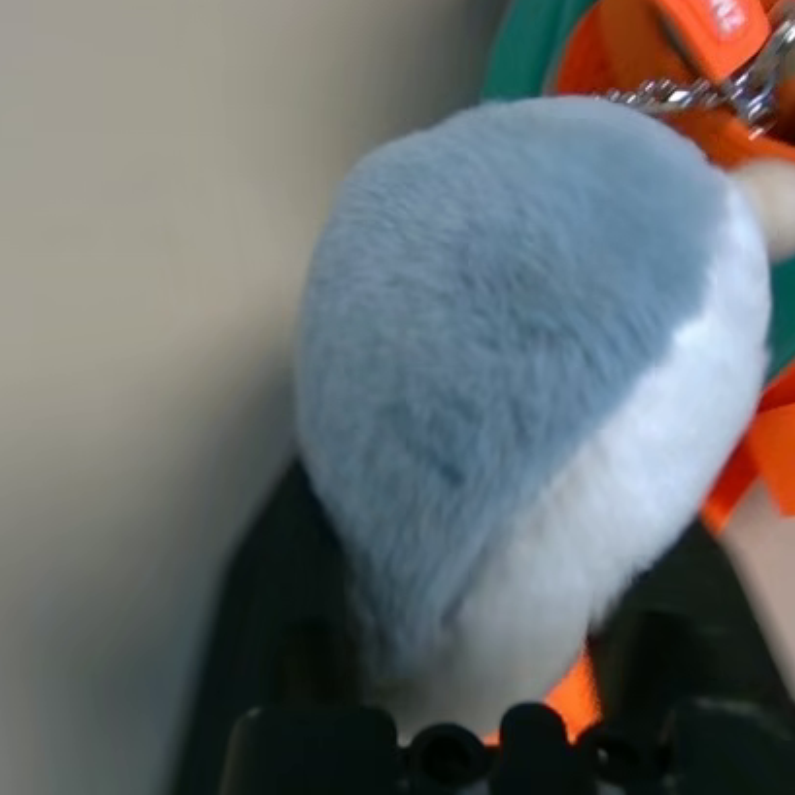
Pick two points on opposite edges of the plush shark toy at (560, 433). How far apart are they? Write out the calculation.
True size: about 5.4 cm
Opposite edges: (298, 339), (710, 487)
Size in the image = sqrt((710 - 298)^2 + (487 - 339)^2) = 438 px
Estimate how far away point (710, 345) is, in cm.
8.5
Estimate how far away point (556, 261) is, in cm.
8.7
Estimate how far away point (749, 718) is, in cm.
6.7
